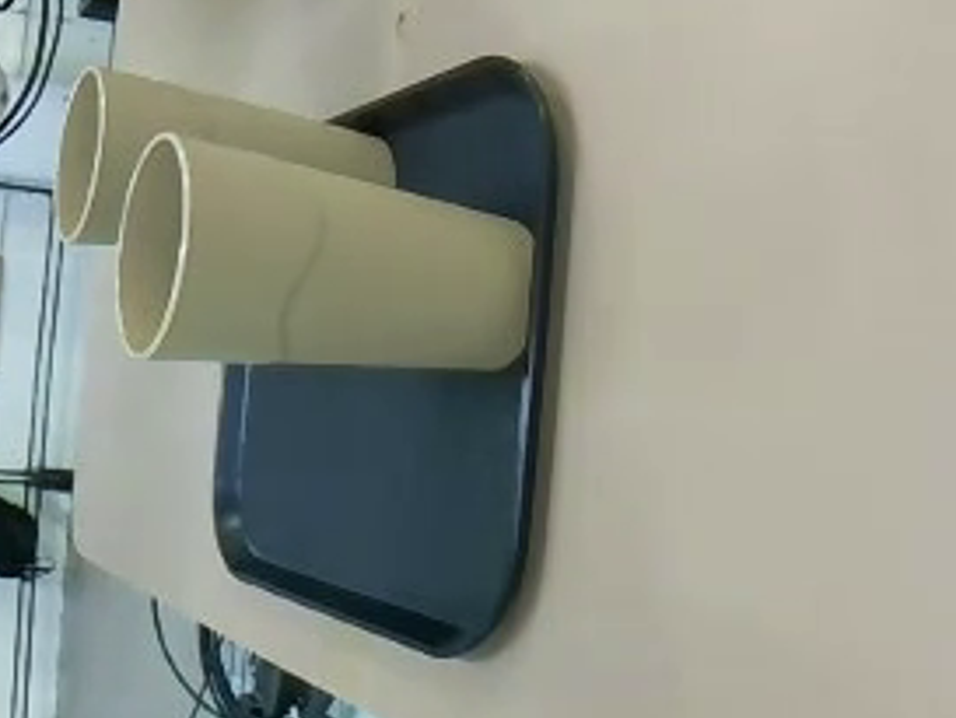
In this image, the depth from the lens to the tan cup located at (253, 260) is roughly 44 centimetres.
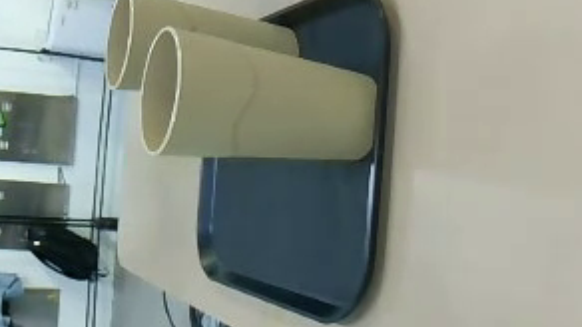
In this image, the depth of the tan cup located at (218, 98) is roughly 45 centimetres.
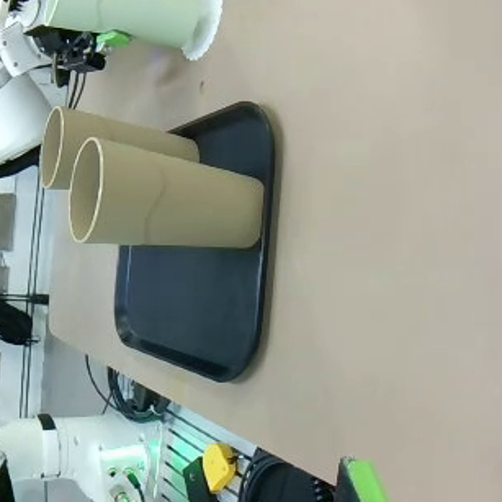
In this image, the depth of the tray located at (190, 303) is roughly 63 centimetres.
